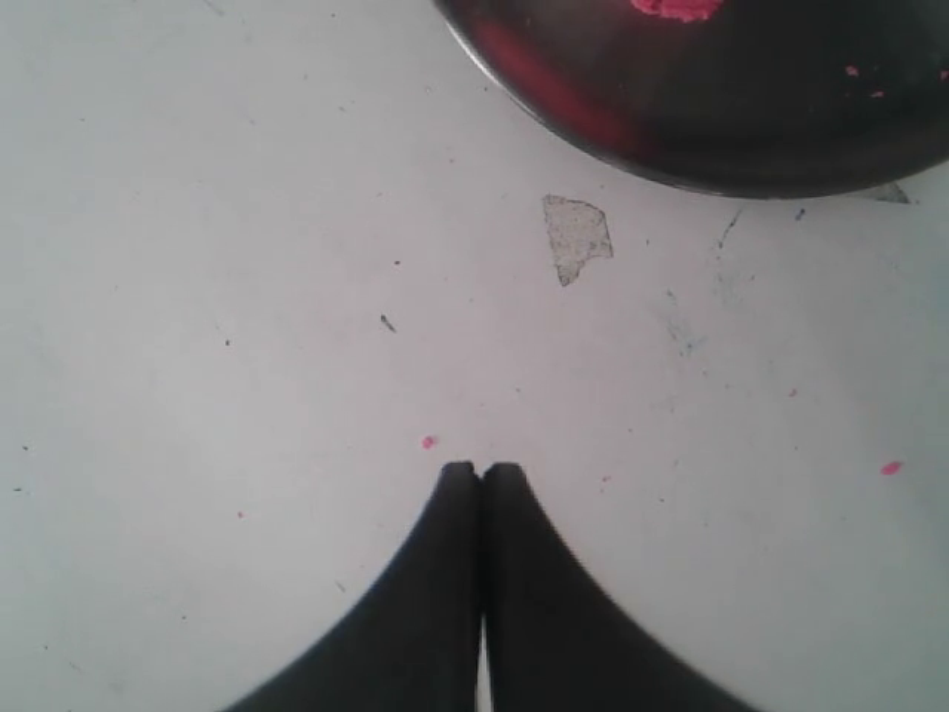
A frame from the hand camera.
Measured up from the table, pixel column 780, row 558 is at 0.0 cm.
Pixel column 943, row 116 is 1.6 cm above the table.
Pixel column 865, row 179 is 1.9 cm above the table.
